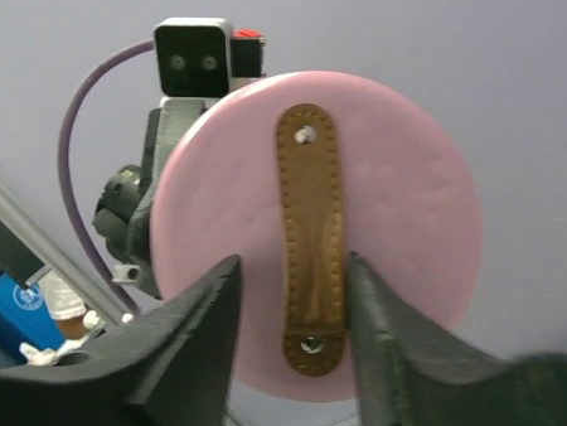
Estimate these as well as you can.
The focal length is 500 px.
Question: Is the pink lid at <402, 221> or is the spot at <82, 256> the farther one from the camera?
Answer: spot at <82, 256>

Question: For this image, is the spot at <489, 18> less than 89 centimeters away from the camera?
Answer: yep

Question: What's the distance from my viewpoint to the spot at <492, 111> in centimeters? Just the number.
Answer: 59.1

Question: How far into the scene is the spot at <445, 286>, counting from the camera in centimeters? Just the number.
Answer: 14.3

Question: How far is the spot at <502, 290> from me, looking through this camera in centimeters? Just the number.
Answer: 69.1

